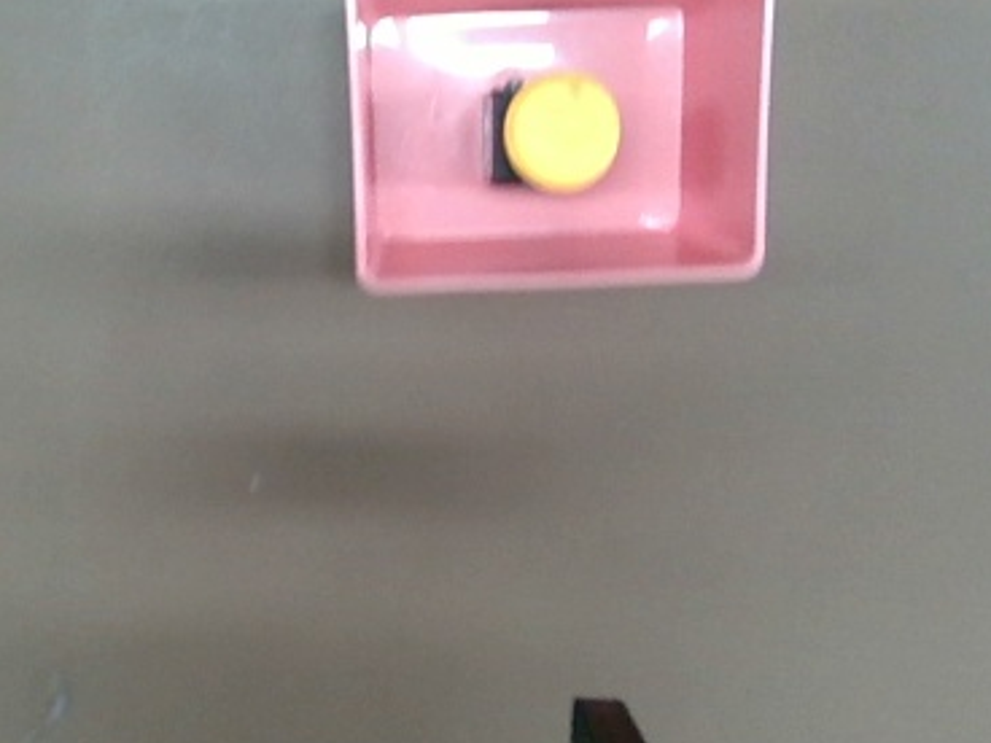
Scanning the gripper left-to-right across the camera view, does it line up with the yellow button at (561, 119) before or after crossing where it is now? after
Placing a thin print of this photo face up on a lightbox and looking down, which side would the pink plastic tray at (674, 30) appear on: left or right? right
